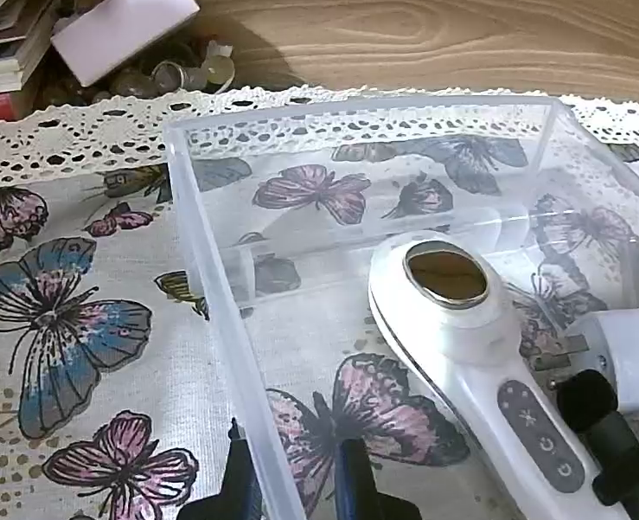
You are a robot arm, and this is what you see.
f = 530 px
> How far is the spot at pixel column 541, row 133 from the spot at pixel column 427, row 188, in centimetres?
Just about 5.8 centimetres.
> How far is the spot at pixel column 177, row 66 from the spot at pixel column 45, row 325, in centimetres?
Just about 14.5 centimetres.
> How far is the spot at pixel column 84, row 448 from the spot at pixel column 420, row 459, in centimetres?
Just about 11.3 centimetres.
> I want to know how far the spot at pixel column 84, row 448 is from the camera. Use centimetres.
Its depth is about 15.7 centimetres.
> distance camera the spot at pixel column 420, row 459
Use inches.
Approximately 6.5 inches.
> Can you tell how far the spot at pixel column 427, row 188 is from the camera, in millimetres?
I'd estimate 214 millimetres.
